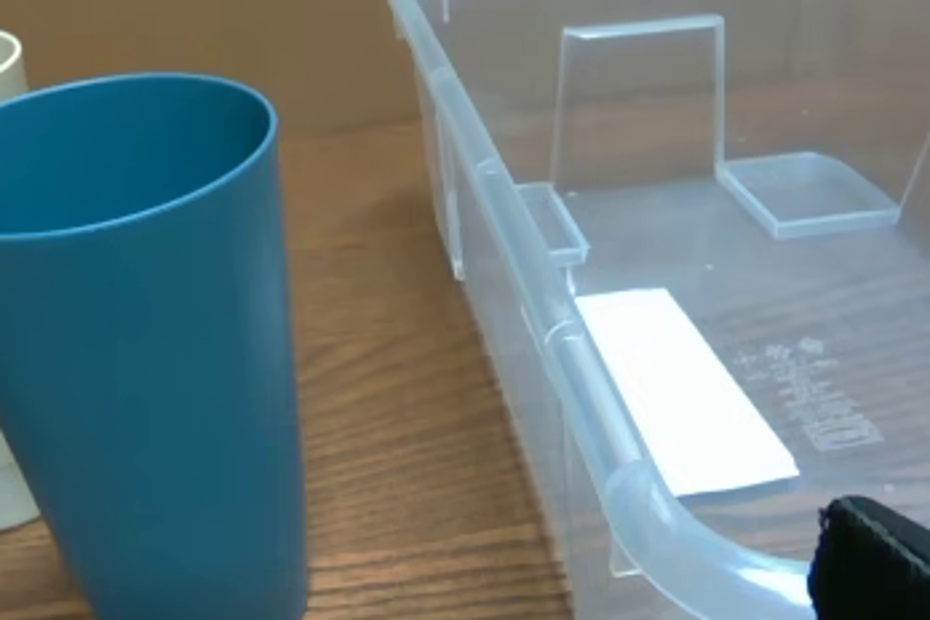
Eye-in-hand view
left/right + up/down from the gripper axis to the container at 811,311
right 0.191 meters, down 0.142 meters
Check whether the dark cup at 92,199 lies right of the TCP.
no
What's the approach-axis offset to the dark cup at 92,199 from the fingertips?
approx. 0.160 meters
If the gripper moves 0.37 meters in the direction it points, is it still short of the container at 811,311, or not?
no
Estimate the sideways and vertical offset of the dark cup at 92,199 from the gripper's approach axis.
left 0.089 meters, down 0.034 meters
